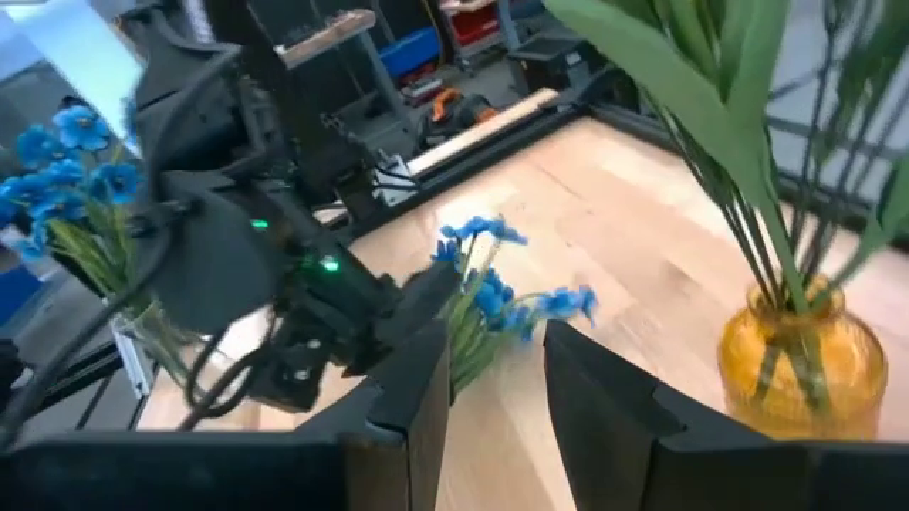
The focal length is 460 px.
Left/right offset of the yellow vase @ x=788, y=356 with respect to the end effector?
13.2 cm right
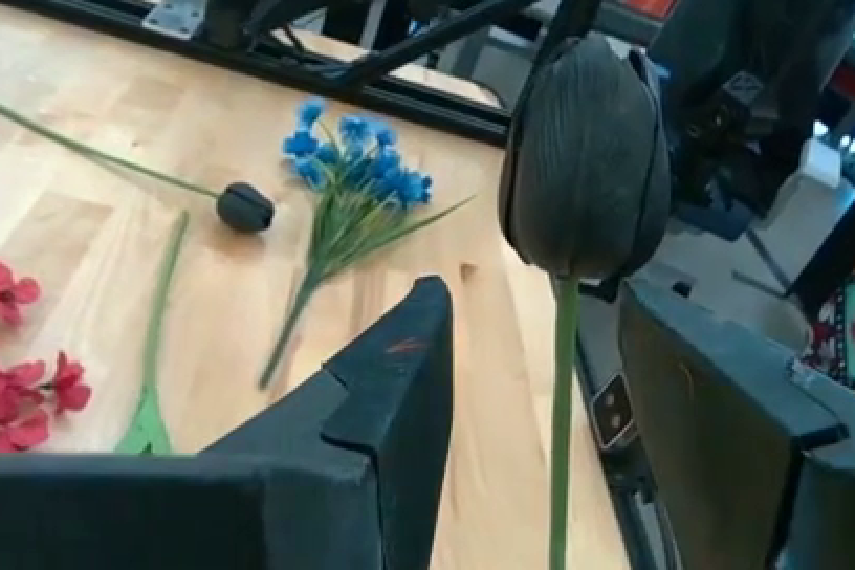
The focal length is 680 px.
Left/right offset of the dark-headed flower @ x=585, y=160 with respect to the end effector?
1.1 cm right
